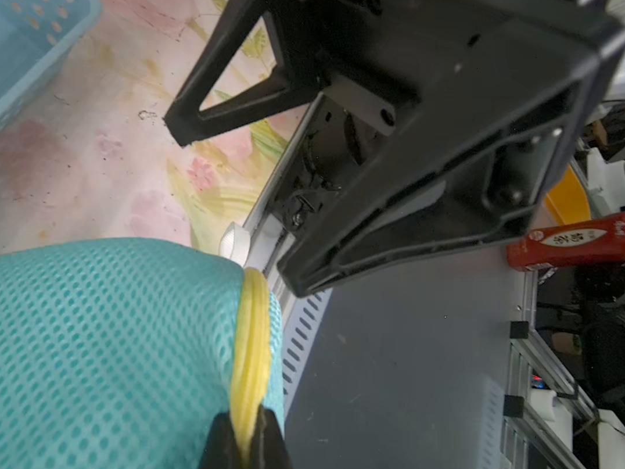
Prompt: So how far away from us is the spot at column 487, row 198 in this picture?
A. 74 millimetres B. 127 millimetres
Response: B

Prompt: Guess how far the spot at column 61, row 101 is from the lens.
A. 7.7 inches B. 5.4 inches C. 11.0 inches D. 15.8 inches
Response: C

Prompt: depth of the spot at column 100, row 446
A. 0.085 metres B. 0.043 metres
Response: A

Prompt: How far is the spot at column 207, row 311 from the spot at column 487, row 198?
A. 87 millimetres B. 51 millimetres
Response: A

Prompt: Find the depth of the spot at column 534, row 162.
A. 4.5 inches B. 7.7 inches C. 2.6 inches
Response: A

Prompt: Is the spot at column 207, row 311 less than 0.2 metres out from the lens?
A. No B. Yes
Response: B

